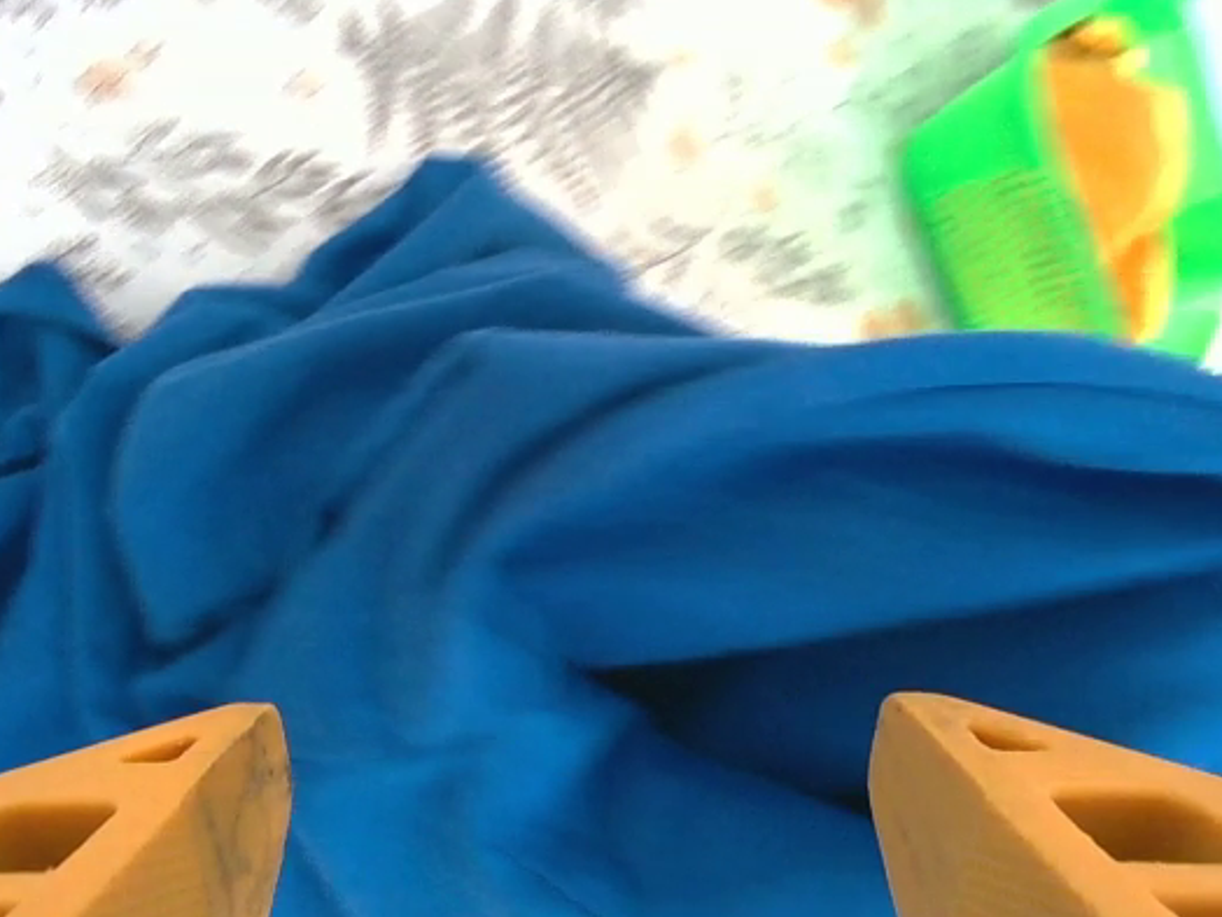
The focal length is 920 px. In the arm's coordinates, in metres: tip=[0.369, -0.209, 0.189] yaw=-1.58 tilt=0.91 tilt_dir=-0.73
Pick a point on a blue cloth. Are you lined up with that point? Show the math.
Blue cloth: at (579, 577)
Going straight down, the gripper lands at: (182, 667)
Gap right in the image ≈ 0.047 m
Gap up in the image ≈ 0.017 m
Image right, in the arm's axes = (cos(yaw), sin(yaw)) = (cos(-1.58), sin(-1.58)) = (-0.009, -1.000)
Image up, in the arm's axes = (-sin(yaw), cos(yaw)) = (1.000, -0.009)
Move = gap right · image right + gap up · image up = 0.047 · (-0.009, -1.000) + 0.017 · (1.000, -0.009) = (0.017, -0.047) m
Goal = tip + move = (0.369, -0.209) + (0.017, -0.047) = (0.386, -0.256) m
Distance to move = √(0.017² + (-0.047)²) = 0.050 m
Lined up (within 0.02 m)? 0.050 ≥ 0.02, so no
